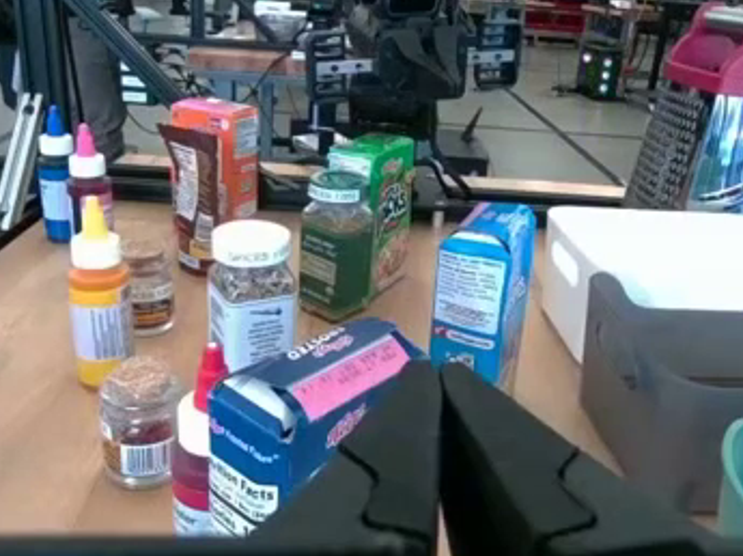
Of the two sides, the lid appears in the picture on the left.
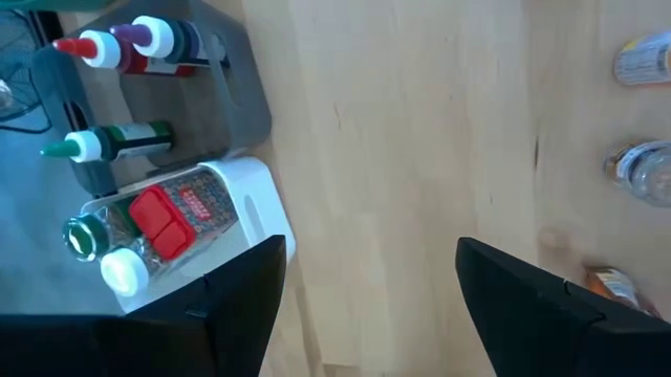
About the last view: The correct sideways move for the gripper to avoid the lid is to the right.
